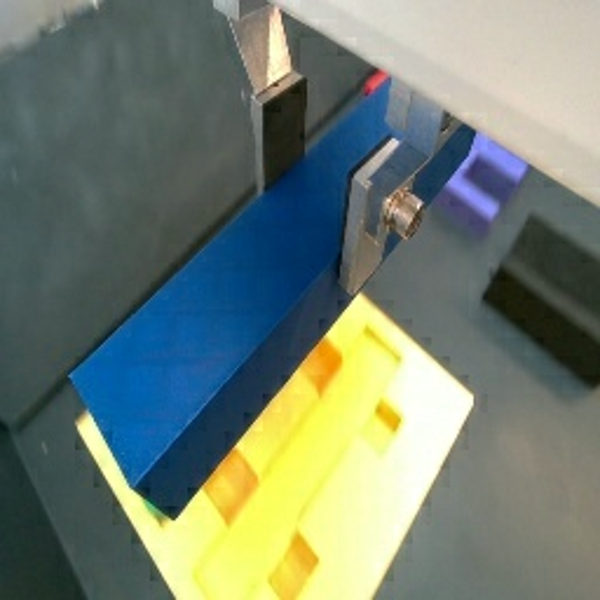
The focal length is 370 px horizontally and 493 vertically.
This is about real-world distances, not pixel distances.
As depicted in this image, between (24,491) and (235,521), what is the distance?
199mm

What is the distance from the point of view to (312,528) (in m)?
0.263

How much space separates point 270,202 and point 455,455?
27.2 cm

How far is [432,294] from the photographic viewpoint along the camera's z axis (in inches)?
15.83

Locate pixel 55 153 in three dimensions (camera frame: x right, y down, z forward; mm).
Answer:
(-231, -109, 353)

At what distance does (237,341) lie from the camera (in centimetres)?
12.9

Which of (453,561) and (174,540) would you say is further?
(453,561)

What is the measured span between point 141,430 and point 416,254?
1.219ft

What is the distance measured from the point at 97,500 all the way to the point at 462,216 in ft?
1.453

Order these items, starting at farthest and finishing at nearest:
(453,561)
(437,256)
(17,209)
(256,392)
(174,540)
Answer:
(437,256) > (17,209) > (453,561) > (174,540) > (256,392)

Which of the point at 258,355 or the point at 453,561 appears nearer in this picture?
the point at 258,355

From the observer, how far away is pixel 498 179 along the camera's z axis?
0.444 m

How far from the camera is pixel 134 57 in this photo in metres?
0.385

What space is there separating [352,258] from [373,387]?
0.633 feet

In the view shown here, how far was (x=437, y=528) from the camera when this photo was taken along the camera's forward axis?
12.11 inches

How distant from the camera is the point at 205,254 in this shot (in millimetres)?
146

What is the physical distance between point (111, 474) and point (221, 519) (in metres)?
0.091

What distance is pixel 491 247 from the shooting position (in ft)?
1.395

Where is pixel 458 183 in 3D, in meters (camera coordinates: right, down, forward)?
(0.193, -0.104, 0.426)

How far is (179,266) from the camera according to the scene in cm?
42.1

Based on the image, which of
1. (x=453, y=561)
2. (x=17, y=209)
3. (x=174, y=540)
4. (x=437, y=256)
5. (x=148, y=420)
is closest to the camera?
(x=148, y=420)

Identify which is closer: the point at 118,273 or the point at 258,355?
the point at 258,355

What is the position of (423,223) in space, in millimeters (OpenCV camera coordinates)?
(157, -72, 443)
